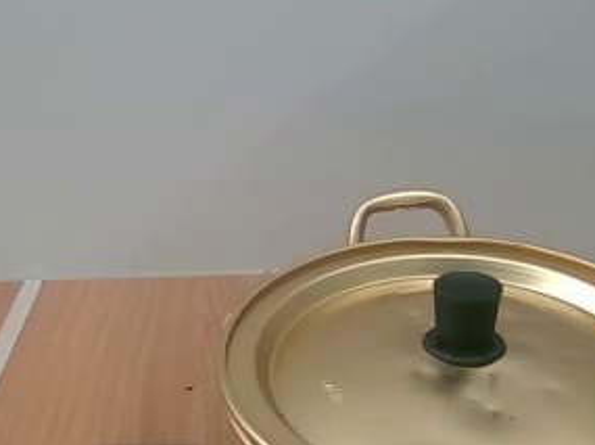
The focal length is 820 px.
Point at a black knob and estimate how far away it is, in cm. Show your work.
Pixel: (464, 341)
Endpoints: (465, 272), (465, 366)
Size in pixels = 366 - 272 = 94 px
Actual size: about 3.1 cm
Depth = focal length * actual size / size in pixels = 820 * 3.1 / 94 = 27.0 cm
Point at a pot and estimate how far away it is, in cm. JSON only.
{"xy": [483, 420], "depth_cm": 24.8}
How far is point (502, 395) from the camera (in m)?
0.26
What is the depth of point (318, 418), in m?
0.26
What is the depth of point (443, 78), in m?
0.44
